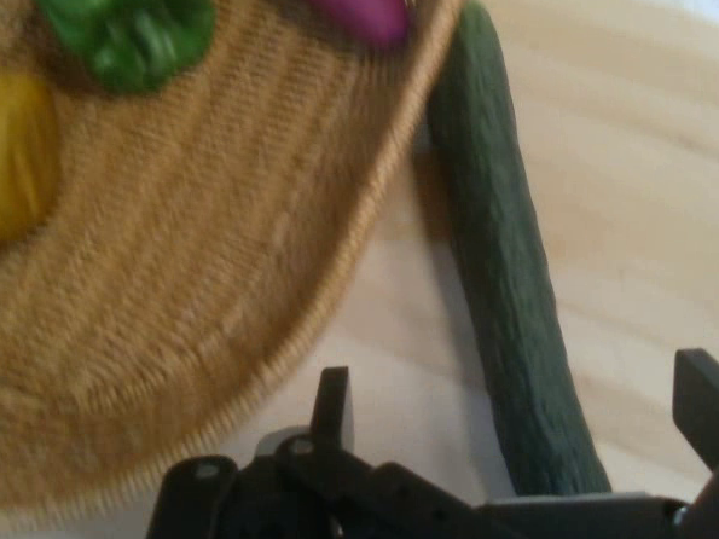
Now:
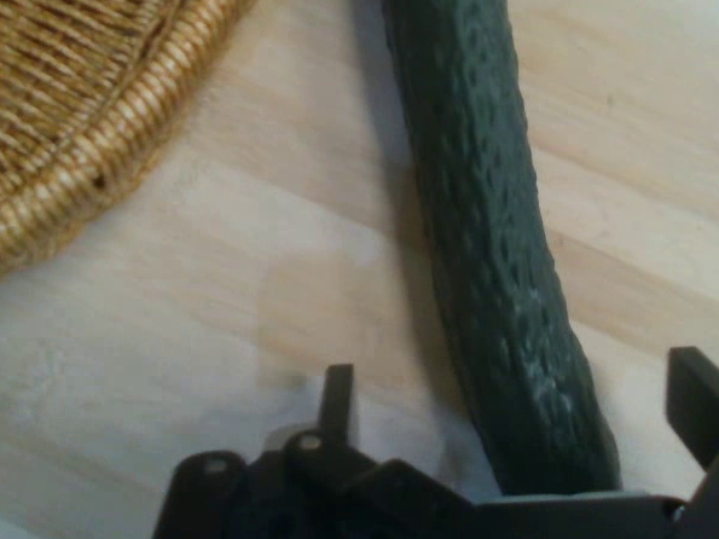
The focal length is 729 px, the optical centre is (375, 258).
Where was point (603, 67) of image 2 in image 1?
[614, 243]
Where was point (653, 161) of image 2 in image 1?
[656, 316]
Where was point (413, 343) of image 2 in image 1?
[481, 465]
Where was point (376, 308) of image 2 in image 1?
[452, 439]
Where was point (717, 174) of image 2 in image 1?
[707, 324]
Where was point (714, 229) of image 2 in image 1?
hidden
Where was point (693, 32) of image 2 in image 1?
[684, 211]
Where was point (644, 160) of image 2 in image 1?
[649, 315]
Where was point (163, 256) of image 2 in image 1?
[298, 406]
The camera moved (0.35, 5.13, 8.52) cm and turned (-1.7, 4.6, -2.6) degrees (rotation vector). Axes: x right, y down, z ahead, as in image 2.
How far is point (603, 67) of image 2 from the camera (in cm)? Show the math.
Same point in image 1: (614, 243)
Lens distortion: small
Without the rotation = (614, 243) rotated by (1.7, -4.6, 2.6) degrees = (552, 231)
Shift in y = 231 - 67 = 164 px
Pixels from centre = 231 - 258 = -27 px
Depth = (focal length * move down - pixels from centre * move ahead) / shift = (729 * 5.13 - (-27) * 8.52) / 164 = (3739.77 - (-230.04)) / 164 = 3969.81 / 164 = 24.2 cm
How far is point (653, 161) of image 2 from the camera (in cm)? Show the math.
Same point in image 1: (656, 316)
Lens distortion: small
Without the rotation = (656, 316) rotated by (1.7, -4.6, 2.6) degrees = (588, 304)
Shift in y = 304 - 161 = 143 px
Pixels from centre = 304 - 258 = 46 px
Depth = (focal length * move down - pixels from centre * move ahead) / shift = (729 * 5.13 - 46 * 8.52) / 143 = (3739.77 - 391.92) / 143 = 3347.85 / 143 = 23.4 cm
